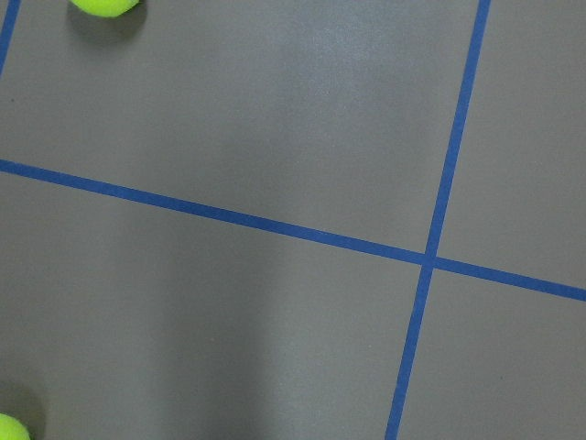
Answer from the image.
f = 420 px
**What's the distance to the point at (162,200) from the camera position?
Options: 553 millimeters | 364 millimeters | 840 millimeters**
364 millimeters

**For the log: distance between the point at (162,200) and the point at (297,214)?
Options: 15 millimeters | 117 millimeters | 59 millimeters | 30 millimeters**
117 millimeters

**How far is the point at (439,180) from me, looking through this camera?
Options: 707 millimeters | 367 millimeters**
367 millimeters

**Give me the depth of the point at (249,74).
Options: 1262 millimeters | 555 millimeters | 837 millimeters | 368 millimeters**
368 millimeters

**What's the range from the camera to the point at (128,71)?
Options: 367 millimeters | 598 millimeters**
367 millimeters

